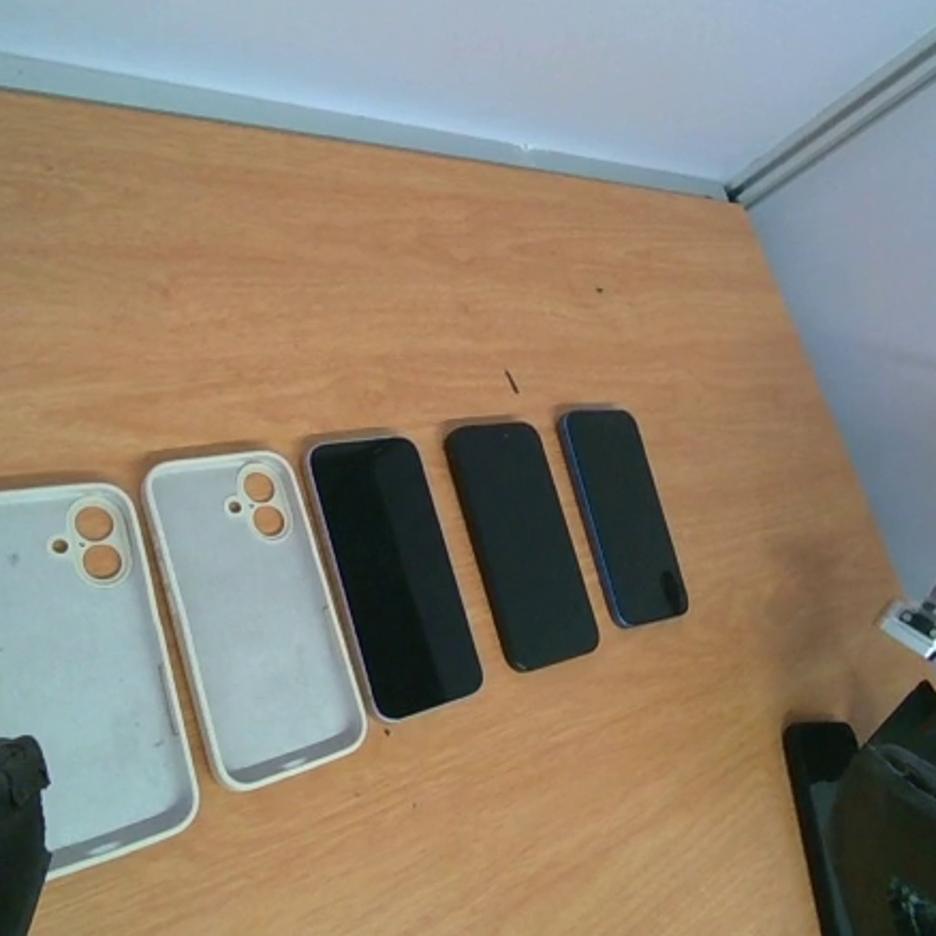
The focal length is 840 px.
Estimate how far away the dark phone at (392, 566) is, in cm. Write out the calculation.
Actual span ≈ 14.2 cm
Endpoints: (356, 443), (433, 706)
Span in pixels = √((433 - 356)² + (706 - 443)²) = 274 px
Distance = focal length × actual span / span in pixels = 840 × 14.2 / 274 = 43.5 cm
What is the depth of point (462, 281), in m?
0.549
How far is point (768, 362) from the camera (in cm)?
73.9
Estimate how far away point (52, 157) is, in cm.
41.2
